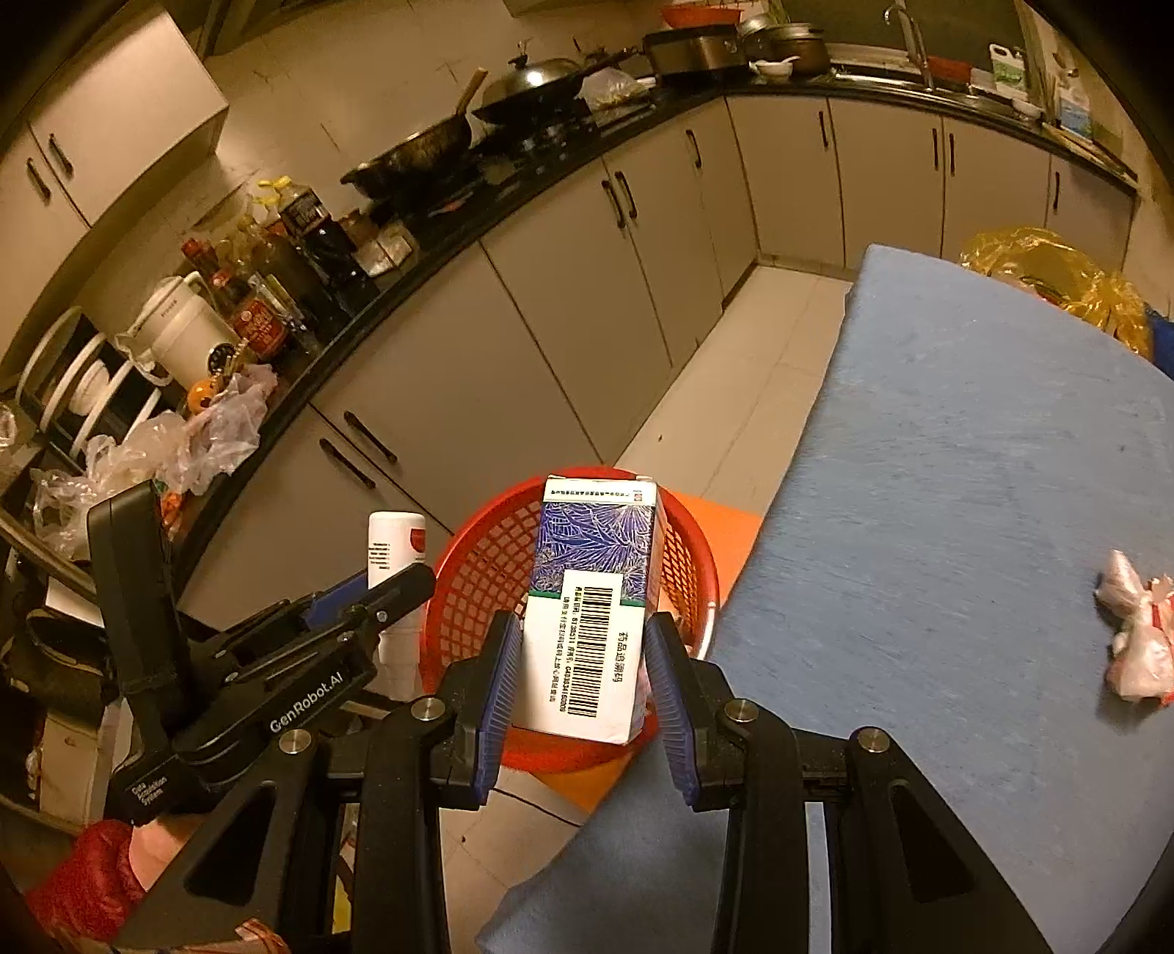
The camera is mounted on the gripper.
Input: What's the distance to the small box from the camera position?
Output: 12.4 cm.
Input: The small box width?
Output: 3.4 cm.
Input: Give me the direct distance from the barcode located at (596, 597) to the small box located at (601, 531).
Output: 1.8 cm.
Input: camera to the barcode located at (596, 597) distance pls
Output: 11.9 cm.
Input: The small box, length end to end?
Output: 7.2 cm.
